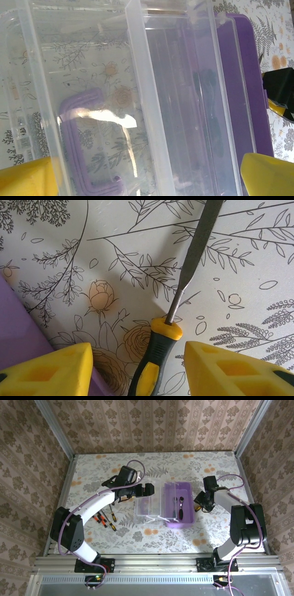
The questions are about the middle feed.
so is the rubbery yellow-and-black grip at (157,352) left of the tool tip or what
No.

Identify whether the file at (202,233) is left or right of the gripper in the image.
Right.

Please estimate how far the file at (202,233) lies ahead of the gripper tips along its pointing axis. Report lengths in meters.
0.025 m.

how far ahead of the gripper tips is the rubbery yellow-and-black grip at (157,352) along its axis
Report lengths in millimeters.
9 mm.

